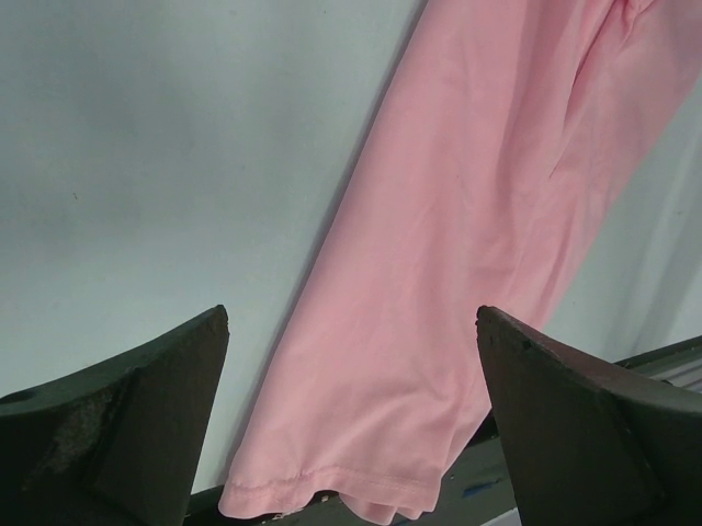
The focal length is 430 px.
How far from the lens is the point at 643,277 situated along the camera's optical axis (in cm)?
39.7

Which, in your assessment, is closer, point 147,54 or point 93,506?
point 93,506

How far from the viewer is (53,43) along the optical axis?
0.454ft

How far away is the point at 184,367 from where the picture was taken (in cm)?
11.2

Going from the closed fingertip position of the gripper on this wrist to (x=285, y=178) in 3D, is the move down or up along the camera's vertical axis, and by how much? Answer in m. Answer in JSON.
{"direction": "up", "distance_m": 0.057}

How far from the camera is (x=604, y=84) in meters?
0.267

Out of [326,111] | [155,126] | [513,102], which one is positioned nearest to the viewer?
[155,126]

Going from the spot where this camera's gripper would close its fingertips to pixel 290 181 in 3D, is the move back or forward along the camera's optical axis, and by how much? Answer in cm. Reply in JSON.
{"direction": "forward", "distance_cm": 4.4}

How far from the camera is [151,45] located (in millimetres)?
151

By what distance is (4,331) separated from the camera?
0.162 metres

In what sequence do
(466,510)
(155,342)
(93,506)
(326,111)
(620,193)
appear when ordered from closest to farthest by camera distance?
(93,506) → (155,342) → (326,111) → (620,193) → (466,510)

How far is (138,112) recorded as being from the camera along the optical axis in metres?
0.157

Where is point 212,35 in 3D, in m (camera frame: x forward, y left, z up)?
(0.159, 0.053, 0.086)

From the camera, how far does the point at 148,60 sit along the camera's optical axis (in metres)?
0.152

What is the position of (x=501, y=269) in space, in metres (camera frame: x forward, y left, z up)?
(0.283, -0.097, -0.002)

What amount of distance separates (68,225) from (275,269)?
0.086 meters

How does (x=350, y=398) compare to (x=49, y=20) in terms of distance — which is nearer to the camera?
(x=49, y=20)

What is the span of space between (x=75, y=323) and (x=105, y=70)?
3.90 inches

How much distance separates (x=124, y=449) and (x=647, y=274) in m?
0.452

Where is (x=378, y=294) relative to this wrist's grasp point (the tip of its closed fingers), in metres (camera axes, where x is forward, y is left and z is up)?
(0.092, -0.015, 0.002)

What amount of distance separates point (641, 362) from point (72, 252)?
0.541m

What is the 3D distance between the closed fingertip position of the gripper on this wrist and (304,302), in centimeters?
7.4

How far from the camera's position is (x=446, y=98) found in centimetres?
21.4

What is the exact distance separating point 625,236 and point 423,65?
0.256 m

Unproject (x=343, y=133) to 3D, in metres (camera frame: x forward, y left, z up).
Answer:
(0.197, 0.005, 0.061)

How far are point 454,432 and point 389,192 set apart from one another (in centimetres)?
19.5
